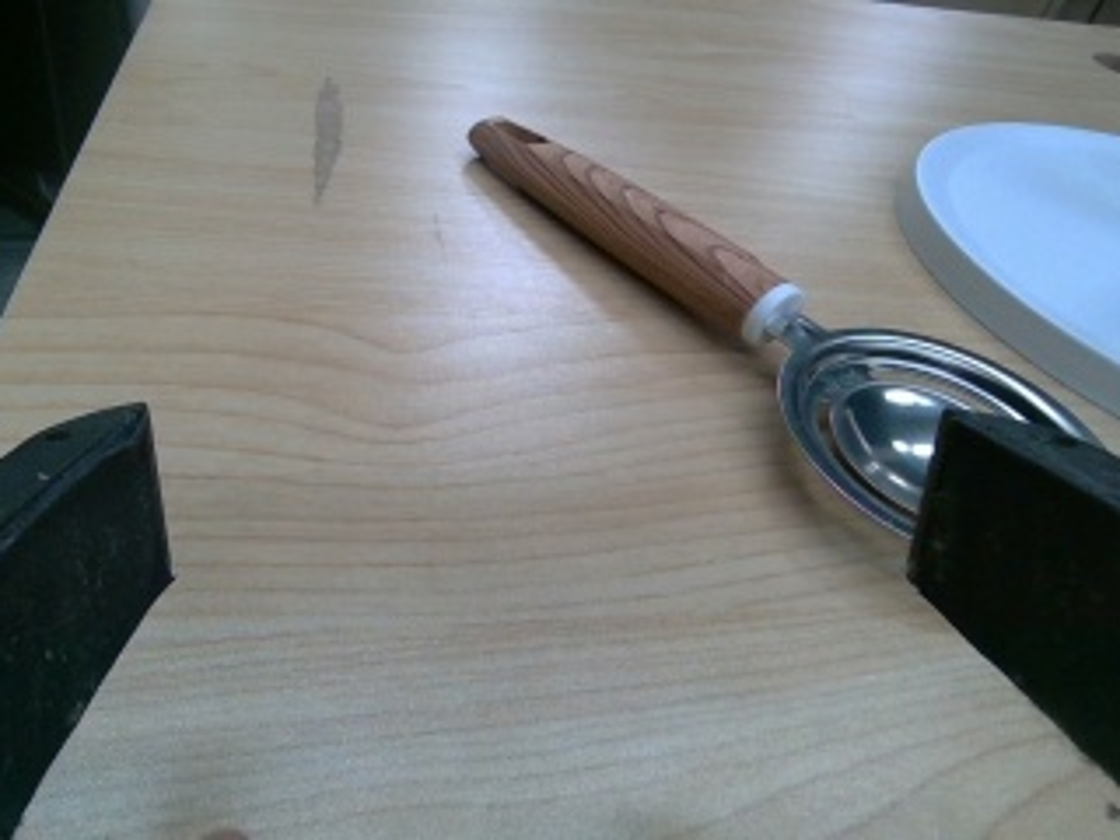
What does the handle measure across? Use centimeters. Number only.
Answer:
1.9
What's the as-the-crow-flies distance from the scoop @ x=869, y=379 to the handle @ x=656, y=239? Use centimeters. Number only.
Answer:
6.3
